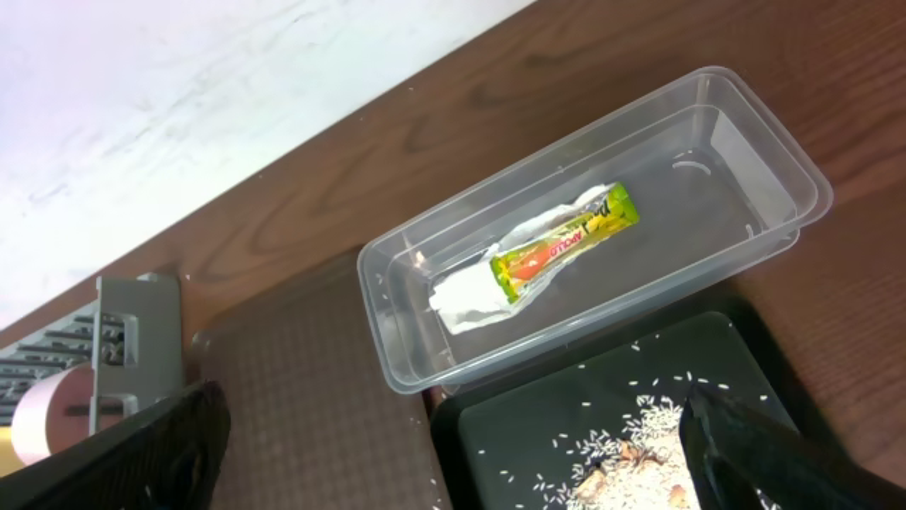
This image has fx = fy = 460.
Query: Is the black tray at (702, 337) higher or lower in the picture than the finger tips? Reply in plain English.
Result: The black tray at (702, 337) is higher in the picture.
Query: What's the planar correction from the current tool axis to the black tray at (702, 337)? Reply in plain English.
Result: You'd move 0.202 m to the right and 0.142 m down.
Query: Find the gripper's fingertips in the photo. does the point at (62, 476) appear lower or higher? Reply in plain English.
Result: In the photo, the point at (62, 476) appears lower than the gripper's fingertips.
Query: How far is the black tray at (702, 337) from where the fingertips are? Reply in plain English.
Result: The black tray is 0.341 m away.
